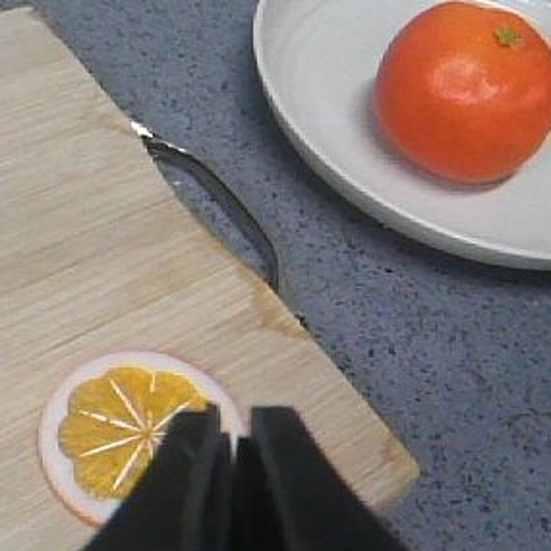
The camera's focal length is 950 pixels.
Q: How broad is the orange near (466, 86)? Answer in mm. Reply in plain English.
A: 69 millimetres wide.
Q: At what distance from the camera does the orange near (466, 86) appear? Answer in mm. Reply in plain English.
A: I'd estimate 349 millimetres.
